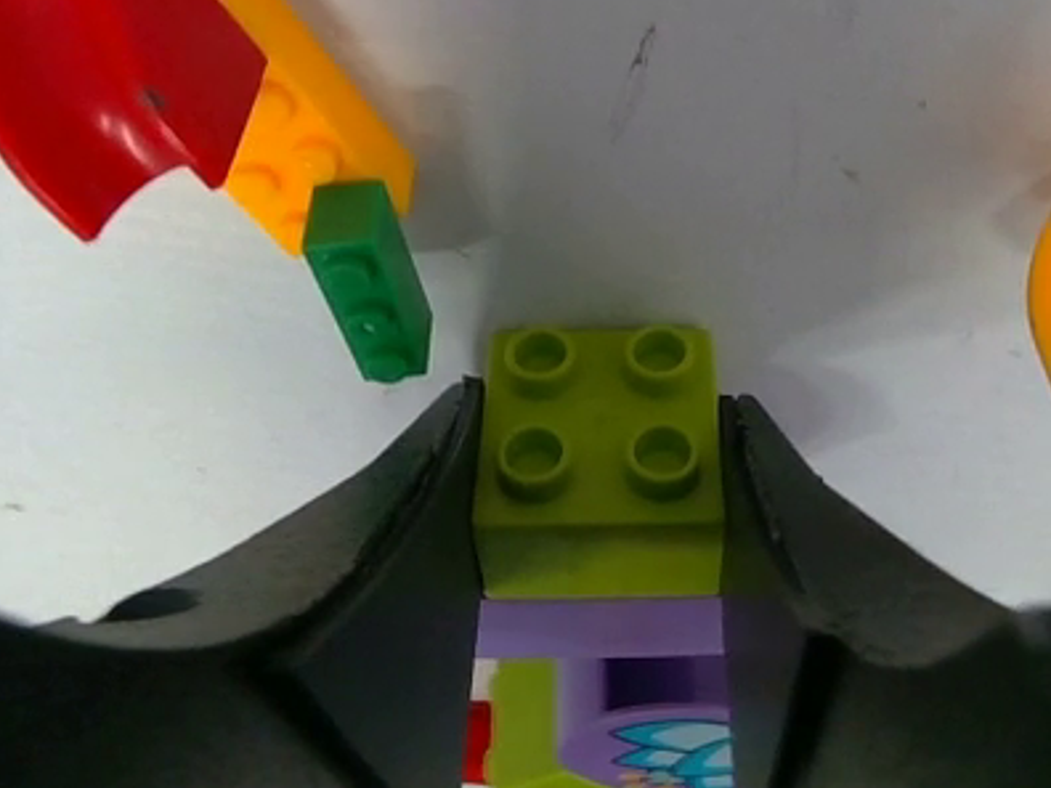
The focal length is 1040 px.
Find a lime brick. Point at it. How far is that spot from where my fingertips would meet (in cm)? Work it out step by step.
Where the fingertips would meet: at (607, 406), depth ≈ 14.9 cm
Lime brick: at (595, 481), depth ≈ 12.9 cm
Ahead = object depth - fingertip depth = 12.9 - 14.9 = -2.0 cm
Right of the fingertips ≈ -0.1 cm
Down from the fingertips ≈ 0.7 cm
Distance = √(ahead² + right² + down²) = √((-2.0)² + (-0.1)² + 0.7²) = 2.1 cm
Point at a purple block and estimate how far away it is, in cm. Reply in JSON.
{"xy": [542, 627], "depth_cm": 14.2}
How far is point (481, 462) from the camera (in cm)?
12.9
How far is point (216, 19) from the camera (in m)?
0.10
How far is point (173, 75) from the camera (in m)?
0.09
